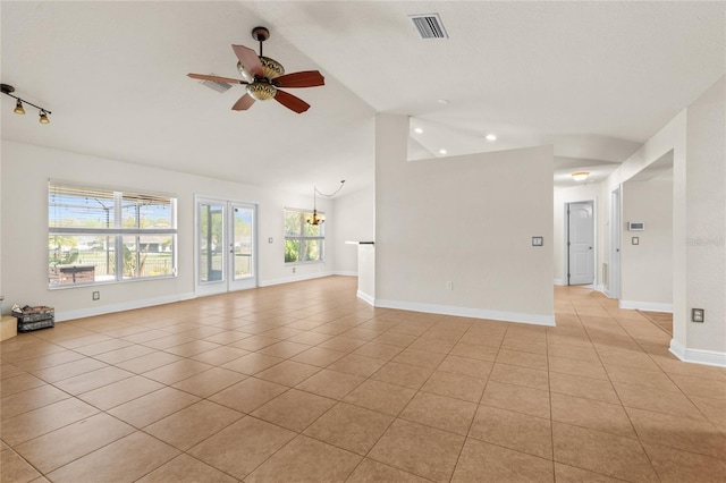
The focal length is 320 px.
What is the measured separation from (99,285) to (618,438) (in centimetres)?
673

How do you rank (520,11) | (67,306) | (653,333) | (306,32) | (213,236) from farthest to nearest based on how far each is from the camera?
(213,236)
(67,306)
(653,333)
(306,32)
(520,11)

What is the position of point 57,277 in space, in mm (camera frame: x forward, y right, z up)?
(4797, -4547, -531)

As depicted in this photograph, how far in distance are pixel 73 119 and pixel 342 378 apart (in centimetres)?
457

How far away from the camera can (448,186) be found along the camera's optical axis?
516 centimetres

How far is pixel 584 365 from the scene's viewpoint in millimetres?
3133

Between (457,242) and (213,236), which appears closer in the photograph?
(457,242)

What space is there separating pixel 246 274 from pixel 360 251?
313cm

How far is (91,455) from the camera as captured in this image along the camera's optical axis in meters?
1.85

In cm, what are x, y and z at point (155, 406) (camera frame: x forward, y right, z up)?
(238, -153, -122)

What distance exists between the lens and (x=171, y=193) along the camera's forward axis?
245 inches

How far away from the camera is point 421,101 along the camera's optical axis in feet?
14.9

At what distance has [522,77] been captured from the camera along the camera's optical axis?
3402 mm

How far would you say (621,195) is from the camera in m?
5.78

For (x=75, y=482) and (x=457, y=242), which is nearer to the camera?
(x=75, y=482)

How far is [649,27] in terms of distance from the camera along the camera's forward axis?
2396mm

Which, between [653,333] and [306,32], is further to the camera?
[653,333]

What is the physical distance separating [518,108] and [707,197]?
2.12 metres

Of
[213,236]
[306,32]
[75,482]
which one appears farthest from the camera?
[213,236]

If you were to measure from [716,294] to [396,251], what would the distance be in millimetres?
3787

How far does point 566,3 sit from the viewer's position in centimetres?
233

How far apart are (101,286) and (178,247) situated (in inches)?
54.9

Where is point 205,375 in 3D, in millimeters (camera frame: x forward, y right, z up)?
(2908, -1417, -1212)
